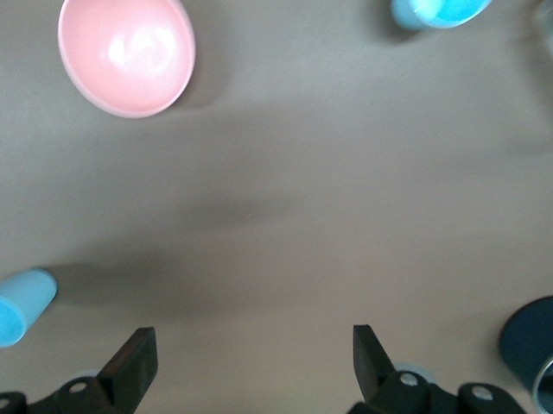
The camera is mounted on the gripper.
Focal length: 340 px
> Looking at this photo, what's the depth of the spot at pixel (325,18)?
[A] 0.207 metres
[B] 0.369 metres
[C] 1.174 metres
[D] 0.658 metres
[B]
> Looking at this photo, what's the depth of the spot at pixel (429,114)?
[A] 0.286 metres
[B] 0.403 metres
[B]
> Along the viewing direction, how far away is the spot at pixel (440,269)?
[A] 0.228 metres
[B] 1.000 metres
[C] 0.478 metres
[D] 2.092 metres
[C]
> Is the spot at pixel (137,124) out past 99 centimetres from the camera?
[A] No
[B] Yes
[A]
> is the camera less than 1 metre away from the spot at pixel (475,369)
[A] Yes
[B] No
[A]
